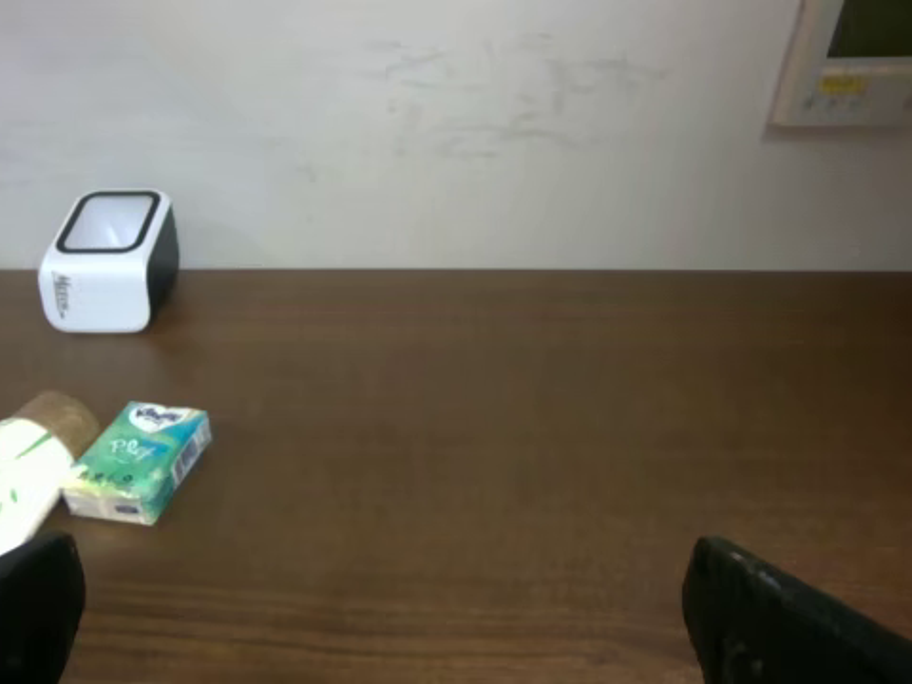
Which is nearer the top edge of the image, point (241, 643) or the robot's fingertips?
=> The robot's fingertips
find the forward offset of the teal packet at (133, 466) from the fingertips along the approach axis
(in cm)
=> About 19.7 centimeters
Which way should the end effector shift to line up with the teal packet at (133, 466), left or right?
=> Left
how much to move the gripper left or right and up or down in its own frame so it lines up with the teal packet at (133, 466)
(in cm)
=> 13.3 centimeters to the left / 12.6 centimeters down
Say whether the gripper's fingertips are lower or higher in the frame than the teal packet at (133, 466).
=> Lower
